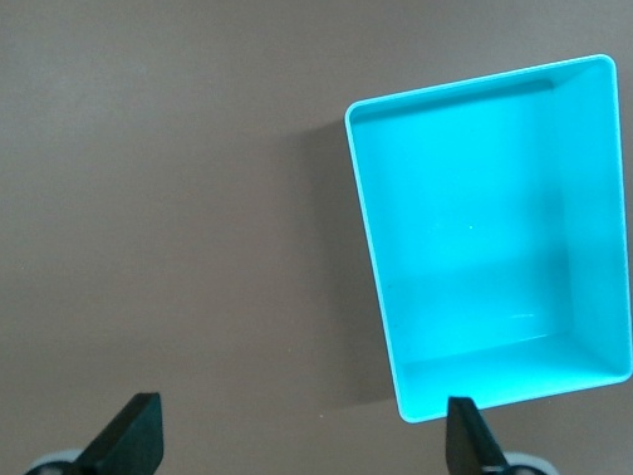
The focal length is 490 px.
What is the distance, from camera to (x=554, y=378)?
19.13 inches

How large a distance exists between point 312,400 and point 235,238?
219 mm

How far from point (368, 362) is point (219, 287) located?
0.197 meters

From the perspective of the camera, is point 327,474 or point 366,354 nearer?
point 366,354

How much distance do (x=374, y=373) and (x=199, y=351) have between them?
0.691 feet

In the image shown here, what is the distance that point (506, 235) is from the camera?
541 millimetres

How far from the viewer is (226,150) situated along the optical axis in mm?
527

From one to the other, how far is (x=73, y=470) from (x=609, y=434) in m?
0.675

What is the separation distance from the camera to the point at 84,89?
51.6 cm

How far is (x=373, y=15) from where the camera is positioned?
19.41 inches

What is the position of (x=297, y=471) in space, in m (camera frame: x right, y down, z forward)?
(-0.024, 0.296, 0.617)

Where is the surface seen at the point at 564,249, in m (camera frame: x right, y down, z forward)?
(0.285, 0.014, 0.543)

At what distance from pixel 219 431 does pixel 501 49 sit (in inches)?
21.60

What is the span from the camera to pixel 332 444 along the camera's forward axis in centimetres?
60.7

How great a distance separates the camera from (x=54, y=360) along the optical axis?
1.927 feet

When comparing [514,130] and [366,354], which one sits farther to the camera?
[366,354]

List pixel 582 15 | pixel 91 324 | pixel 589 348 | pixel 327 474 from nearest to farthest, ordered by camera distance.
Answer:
pixel 582 15 < pixel 589 348 < pixel 91 324 < pixel 327 474

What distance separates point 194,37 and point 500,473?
1.642 feet

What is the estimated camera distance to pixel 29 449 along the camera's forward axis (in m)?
0.615

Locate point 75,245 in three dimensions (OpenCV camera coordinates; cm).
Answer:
(-26.8, 0.9, 55.5)

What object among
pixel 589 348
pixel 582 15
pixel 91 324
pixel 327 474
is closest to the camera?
pixel 582 15

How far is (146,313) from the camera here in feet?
1.875
